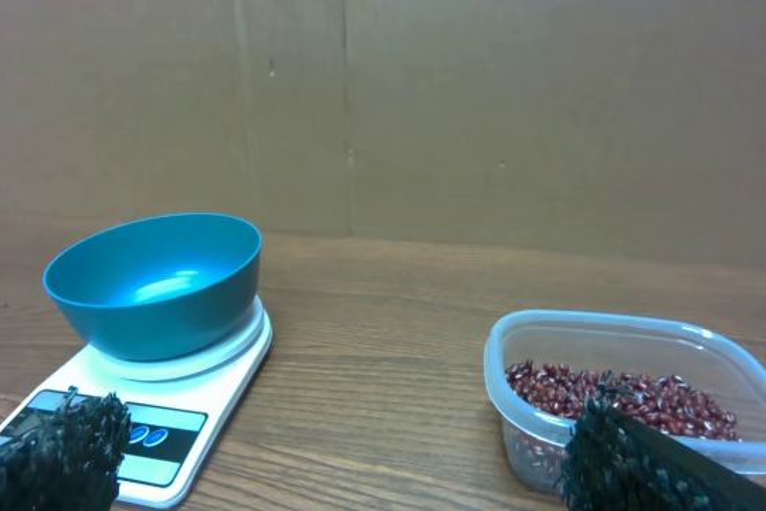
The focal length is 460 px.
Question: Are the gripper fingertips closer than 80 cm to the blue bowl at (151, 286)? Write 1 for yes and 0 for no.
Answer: 1

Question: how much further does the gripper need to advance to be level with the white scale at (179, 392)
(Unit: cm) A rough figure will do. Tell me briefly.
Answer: Approx. 19 cm.

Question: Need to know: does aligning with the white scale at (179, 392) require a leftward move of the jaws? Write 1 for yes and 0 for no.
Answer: 1

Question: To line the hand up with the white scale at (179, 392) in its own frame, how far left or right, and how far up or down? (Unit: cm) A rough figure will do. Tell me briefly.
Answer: Move the gripper 13 cm left and 16 cm down.

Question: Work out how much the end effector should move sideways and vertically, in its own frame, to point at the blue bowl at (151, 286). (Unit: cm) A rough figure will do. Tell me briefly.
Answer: Go 20 cm left and 14 cm down.

